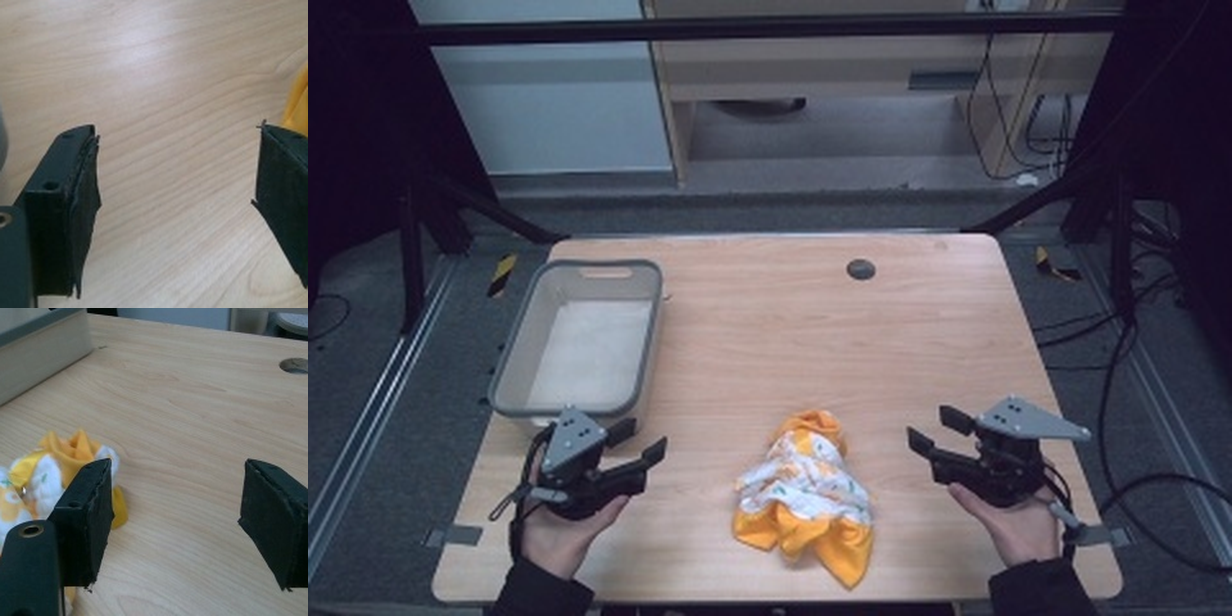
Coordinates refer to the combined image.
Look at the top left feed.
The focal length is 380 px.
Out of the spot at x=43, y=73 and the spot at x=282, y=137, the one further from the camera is the spot at x=43, y=73.
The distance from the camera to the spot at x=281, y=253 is 21.5 centimetres.
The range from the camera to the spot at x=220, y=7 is 38.3 centimetres.
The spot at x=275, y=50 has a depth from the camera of 34.0 centimetres.
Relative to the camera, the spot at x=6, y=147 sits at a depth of 14.7 centimetres.
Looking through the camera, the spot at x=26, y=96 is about 27.9 centimetres away.
